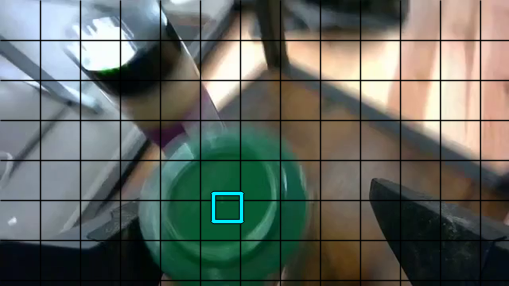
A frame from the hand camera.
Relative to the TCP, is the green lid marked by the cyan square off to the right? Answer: No
